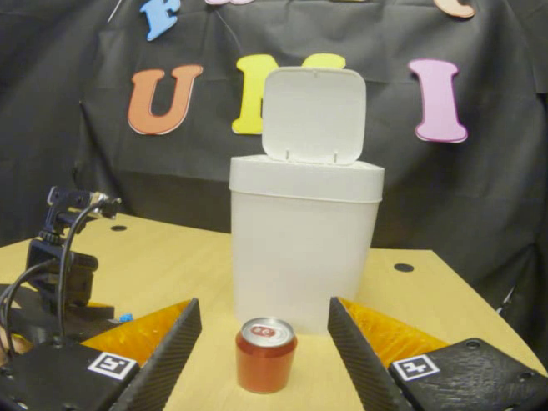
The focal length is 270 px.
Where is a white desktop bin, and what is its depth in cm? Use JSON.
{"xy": [304, 189], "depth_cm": 31.3}
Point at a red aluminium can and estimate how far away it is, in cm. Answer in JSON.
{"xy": [268, 335], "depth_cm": 24.4}
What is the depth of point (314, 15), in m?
0.735
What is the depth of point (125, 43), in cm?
88.2
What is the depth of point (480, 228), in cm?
64.3
